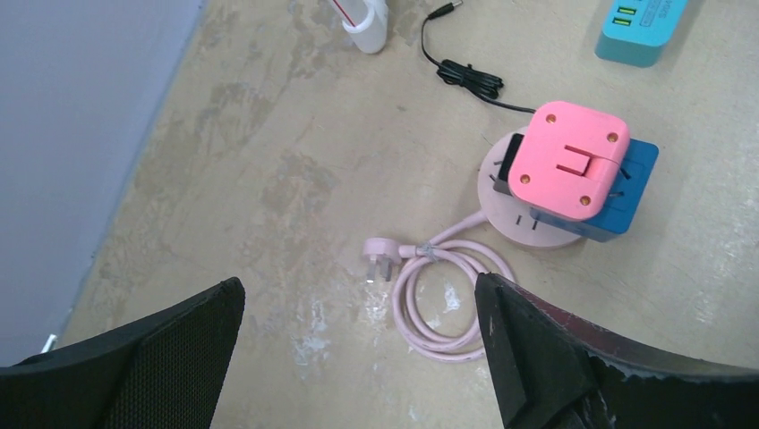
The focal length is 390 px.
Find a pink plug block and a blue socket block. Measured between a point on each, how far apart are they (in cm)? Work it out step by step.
Pink plug block: pixel (562, 173), depth ≈ 22.6 cm
Blue socket block: pixel (607, 225), depth ≈ 23.0 cm
Offset in the image plane ≈ 4.2 cm
Depth offset = 23.0 - 22.6 = 0.4 cm
Distance = √(offset in the image plane² + depth offset²) = √(4.2² + 0.4²) = 4.2 cm
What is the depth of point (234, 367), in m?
0.411
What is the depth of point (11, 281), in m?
0.472
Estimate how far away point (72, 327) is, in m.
0.513
